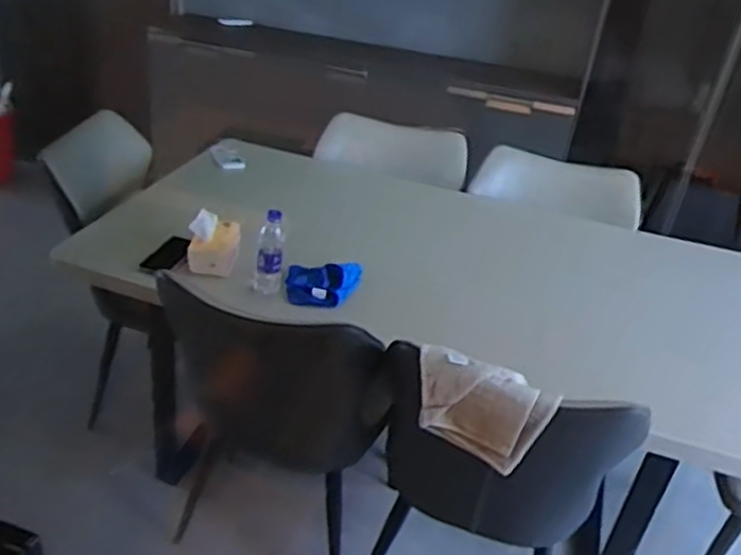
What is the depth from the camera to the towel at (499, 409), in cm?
120.2
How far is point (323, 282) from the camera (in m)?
1.522
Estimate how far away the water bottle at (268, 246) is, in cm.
151.9
